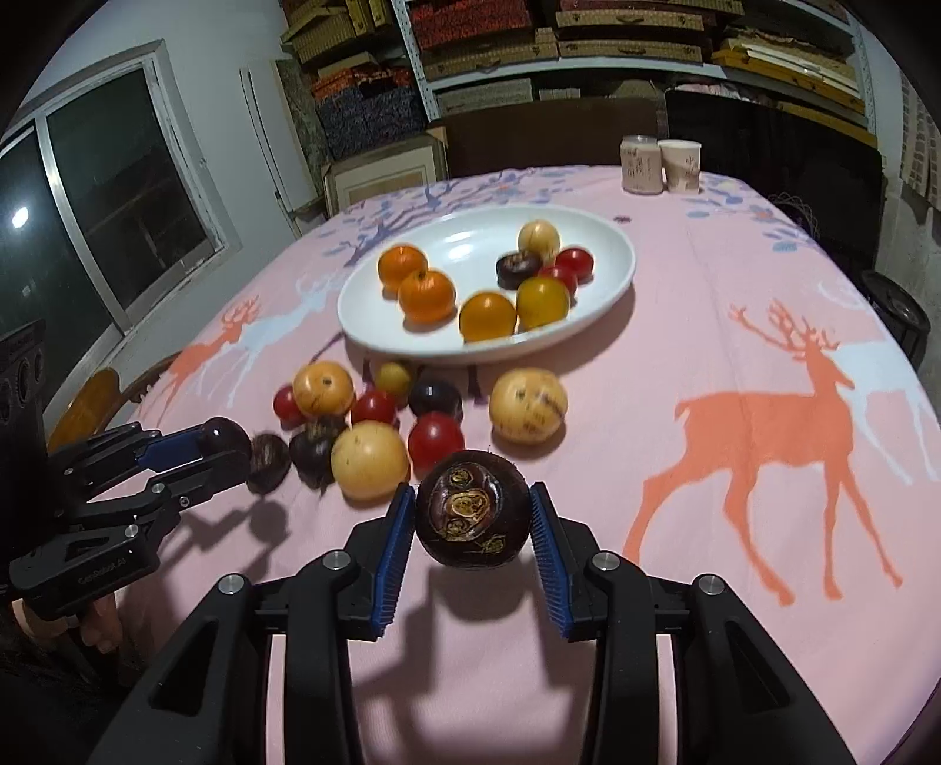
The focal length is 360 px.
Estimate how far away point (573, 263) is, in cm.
26.8
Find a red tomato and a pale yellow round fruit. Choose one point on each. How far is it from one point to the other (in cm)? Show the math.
Red tomato: pixel (436, 436), depth ≈ 18.2 cm
Pale yellow round fruit: pixel (527, 399), depth ≈ 17.8 cm
Gap in the image plane ≈ 4.9 cm
Depth gap = 18.2 - 17.8 = 0.4 cm
Distance = sqrt(gap in the image plane^2 + depth gap^2) = sqrt(4.9^2 + 0.4^2) = 4.9 cm
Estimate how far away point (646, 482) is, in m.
0.161
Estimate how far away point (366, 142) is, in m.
1.355
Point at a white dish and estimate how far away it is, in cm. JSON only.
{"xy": [465, 243], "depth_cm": 37.3}
